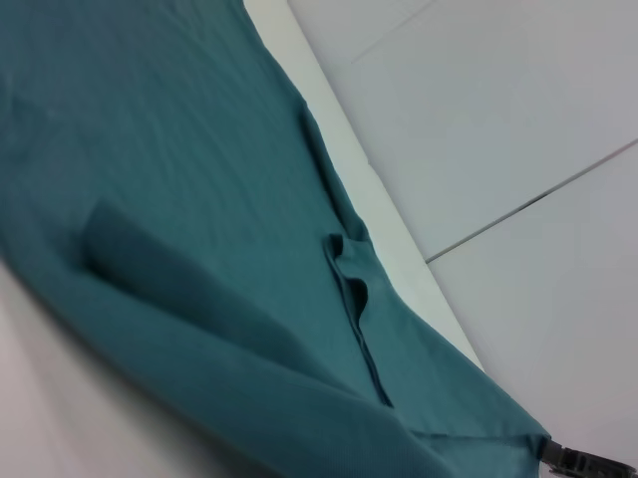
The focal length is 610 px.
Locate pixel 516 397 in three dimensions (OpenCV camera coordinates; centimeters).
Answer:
(29.0, 22.0, 86.9)

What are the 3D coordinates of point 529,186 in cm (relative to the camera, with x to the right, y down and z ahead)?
(32.3, -8.4, 90.9)

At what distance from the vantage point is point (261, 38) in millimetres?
718

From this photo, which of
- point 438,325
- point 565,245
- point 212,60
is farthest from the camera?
point 565,245

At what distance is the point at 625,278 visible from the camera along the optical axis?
2.745 feet

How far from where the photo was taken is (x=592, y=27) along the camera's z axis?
90.6 centimetres

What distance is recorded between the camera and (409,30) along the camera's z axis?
1032mm

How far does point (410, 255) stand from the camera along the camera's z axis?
87.4 cm

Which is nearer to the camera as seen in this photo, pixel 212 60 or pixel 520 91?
pixel 212 60

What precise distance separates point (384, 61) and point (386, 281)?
0.53m

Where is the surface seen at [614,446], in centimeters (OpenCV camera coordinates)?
(40.1, 27.1, 81.4)

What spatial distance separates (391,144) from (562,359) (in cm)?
42.5

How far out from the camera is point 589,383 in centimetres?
83.6

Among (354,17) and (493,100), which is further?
(354,17)

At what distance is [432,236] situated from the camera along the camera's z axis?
960mm

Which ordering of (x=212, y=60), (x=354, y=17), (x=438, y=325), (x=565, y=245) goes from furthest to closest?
(x=354, y=17) → (x=565, y=245) → (x=438, y=325) → (x=212, y=60)

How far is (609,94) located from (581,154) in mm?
95

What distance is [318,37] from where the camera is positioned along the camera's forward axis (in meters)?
1.11

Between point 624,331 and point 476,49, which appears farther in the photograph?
point 476,49

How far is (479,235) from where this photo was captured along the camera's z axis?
36.58 inches

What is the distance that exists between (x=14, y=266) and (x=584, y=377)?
0.78 metres

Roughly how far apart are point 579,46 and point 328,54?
0.41 m

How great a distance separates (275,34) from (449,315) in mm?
476
